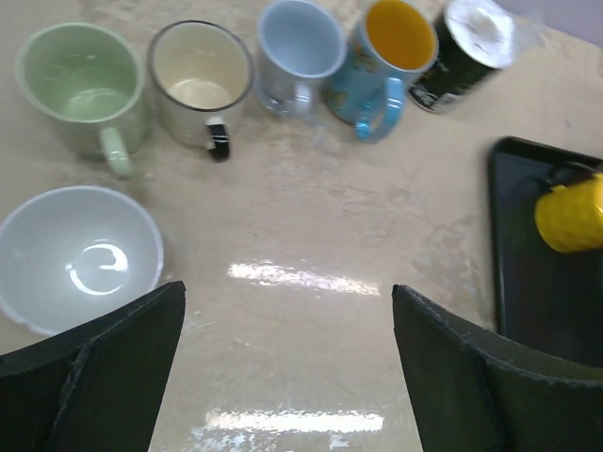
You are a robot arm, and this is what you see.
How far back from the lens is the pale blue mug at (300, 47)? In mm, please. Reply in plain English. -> From the viewpoint of this photo, the pale blue mug at (300, 47) is 374mm away.
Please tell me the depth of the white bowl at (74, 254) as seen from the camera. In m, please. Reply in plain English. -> The estimated depth of the white bowl at (74, 254) from the camera is 0.315m.
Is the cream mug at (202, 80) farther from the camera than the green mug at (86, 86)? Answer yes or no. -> yes
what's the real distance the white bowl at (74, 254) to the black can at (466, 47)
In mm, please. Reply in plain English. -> A string stretched from the white bowl at (74, 254) to the black can at (466, 47) would measure 441mm.
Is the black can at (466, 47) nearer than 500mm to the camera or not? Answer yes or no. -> yes
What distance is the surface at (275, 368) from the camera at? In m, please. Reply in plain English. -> From the viewpoint of this photo, the surface at (275, 368) is 0.367m away.
